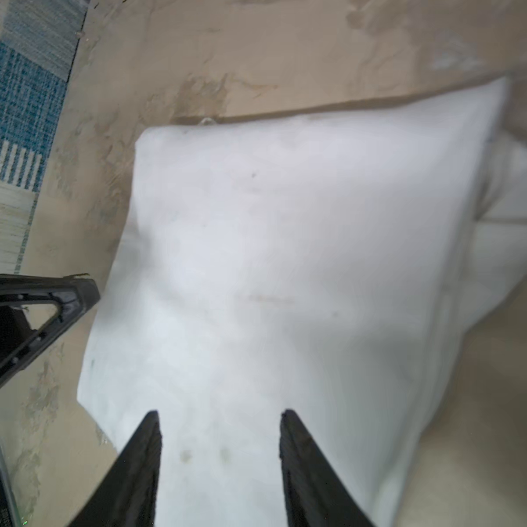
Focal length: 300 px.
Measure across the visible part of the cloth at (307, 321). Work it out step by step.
Actual size ≈ 28.3 cm
Endpoints: (85, 353), (506, 294)
Size in the image = sqrt((506 - 85)^2 + (353 - 294)^2) = 425 px
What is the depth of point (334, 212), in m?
0.15
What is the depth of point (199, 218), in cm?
19.4
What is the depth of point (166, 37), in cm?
30.9
